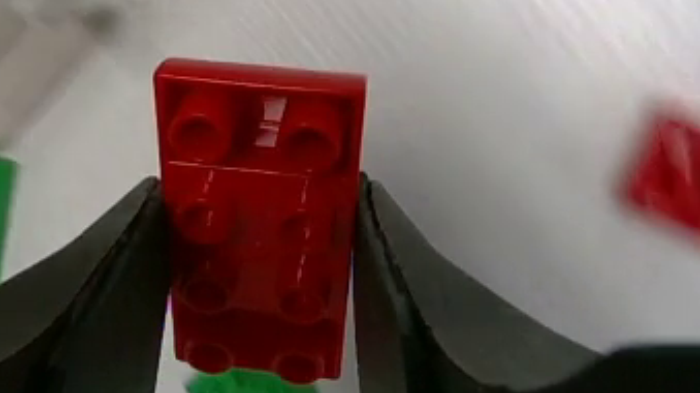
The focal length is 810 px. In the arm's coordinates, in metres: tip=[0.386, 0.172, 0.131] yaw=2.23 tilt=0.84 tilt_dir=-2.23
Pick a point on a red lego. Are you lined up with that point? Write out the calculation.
Red lego: at (259, 141)
Spot straight below the gripper: (263, 197)
Gap right in the picture ≈ 0.004 m
Gap up in the picture ≈ 0.012 m
Picture right, in the arm's axes = (cos(yaw), sin(yaw)) = (cos(2.23), sin(2.23)) = (-0.612, 0.790)
Picture up, in the arm's axes = (-sin(yaw), cos(yaw)) = (-0.790, -0.612)
Move = gap right × picture right + gap up × picture up = 0.004 × (-0.612, 0.790) + 0.012 × (-0.790, -0.612) = (-0.012, -0.004) m
Target = tip + move = (0.386, 0.172) + (-0.012, -0.004) = (0.374, 0.168) m
Length of the move = √((-0.012)² + (-0.004)²) = 0.013 m
Lined up (within 0.02 m)? 0.013 < 0.02, so yes
